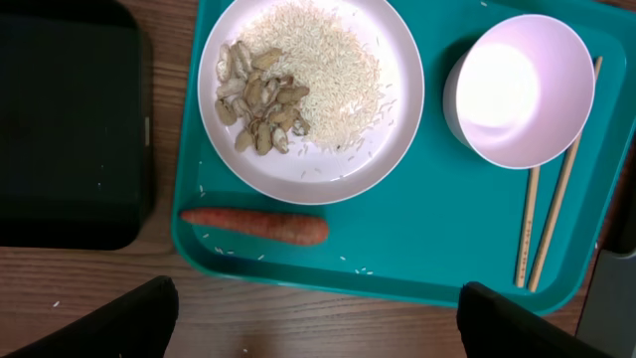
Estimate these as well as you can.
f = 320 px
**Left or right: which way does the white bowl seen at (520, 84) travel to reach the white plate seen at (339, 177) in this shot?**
left

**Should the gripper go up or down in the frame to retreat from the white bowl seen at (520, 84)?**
down

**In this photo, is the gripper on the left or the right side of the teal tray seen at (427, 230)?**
left

